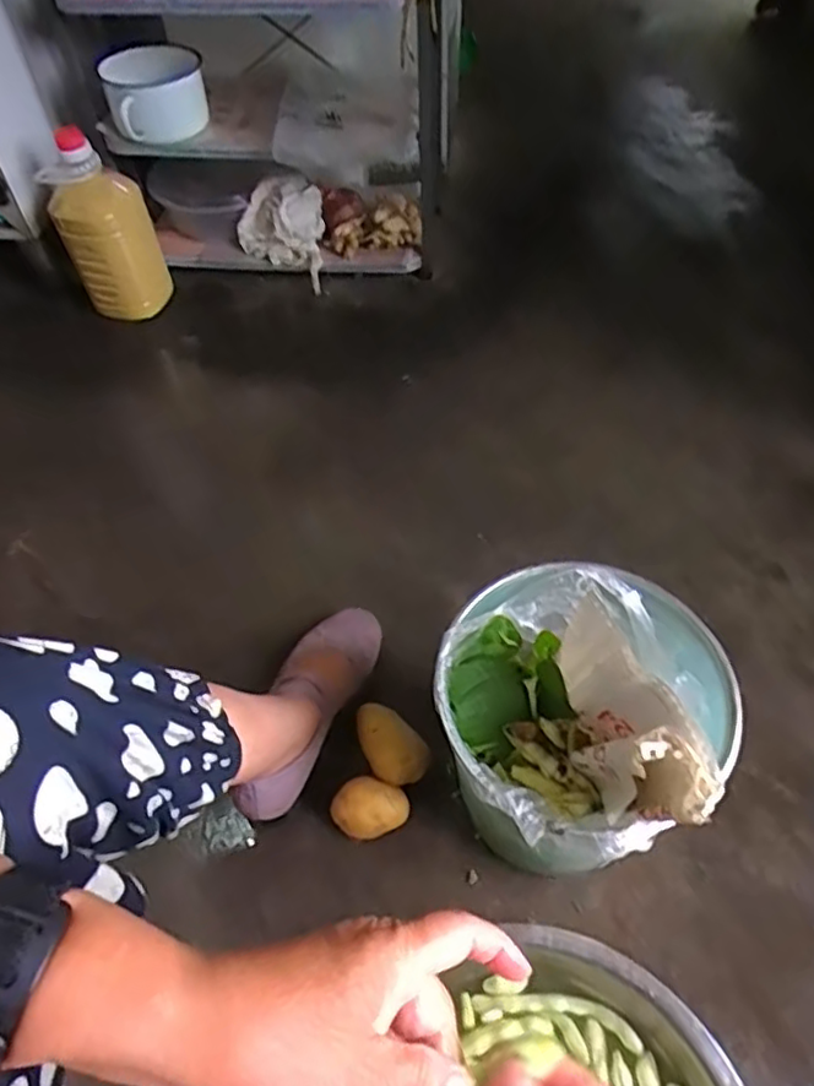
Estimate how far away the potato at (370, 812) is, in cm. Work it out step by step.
Endpoints: (329, 808), (410, 808)
Physical span ≈ 7.4 cm
Span in the image = 410 − 329 = 81 px
Focal length ≈ 720 px
Distance = focal length × physical span / span in the image = 720 × 7.4 / 81 = 65.8 cm
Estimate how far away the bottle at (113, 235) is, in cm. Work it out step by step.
Endpoints: (58, 127), (152, 319)
Physical span ≈ 30.0 cm
Span in the image = √((152 − 58)² + (319 − 127)²) = 214 px
Distance = focal length × physical span / span in the image = 720 × 30.0 / 214 = 100.9 cm
